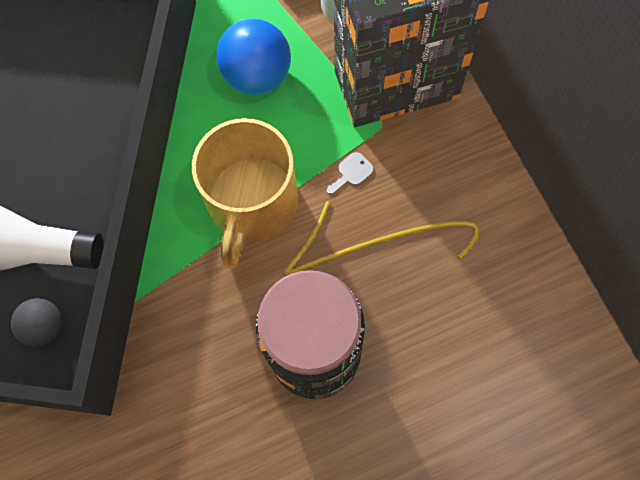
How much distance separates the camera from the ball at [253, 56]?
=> 0.657 metres.
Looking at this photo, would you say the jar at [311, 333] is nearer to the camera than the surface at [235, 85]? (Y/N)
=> Y.
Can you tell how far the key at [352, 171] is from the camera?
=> 0.686 metres.
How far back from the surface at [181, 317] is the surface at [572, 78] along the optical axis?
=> 0.241 metres.
